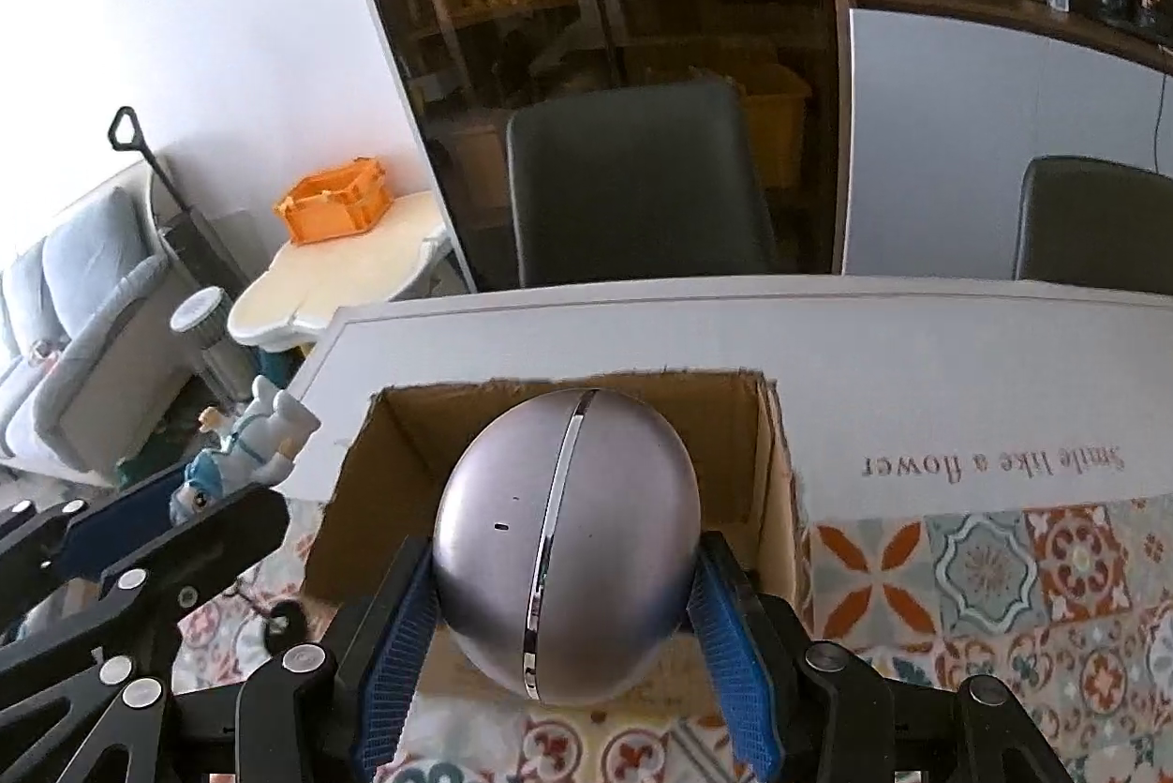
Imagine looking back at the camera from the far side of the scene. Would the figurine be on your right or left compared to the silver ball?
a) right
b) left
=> a
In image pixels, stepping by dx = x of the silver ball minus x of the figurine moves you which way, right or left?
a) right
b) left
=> a
